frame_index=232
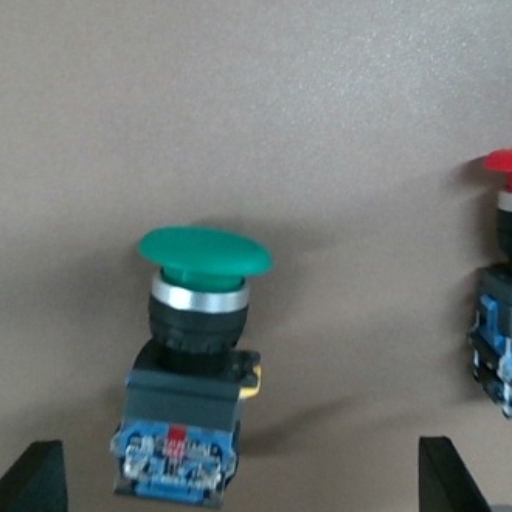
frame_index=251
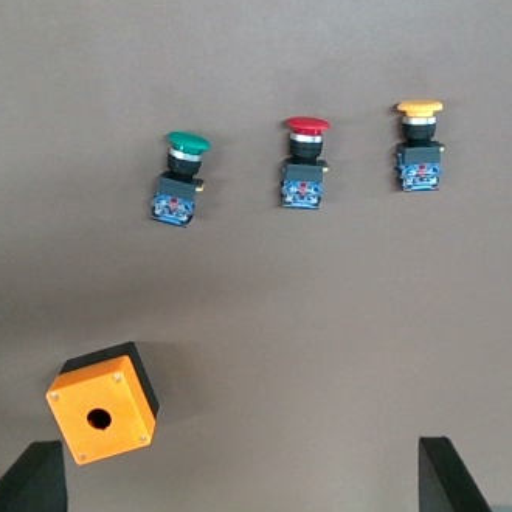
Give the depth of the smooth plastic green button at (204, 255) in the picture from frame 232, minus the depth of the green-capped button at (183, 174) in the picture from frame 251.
-353mm.
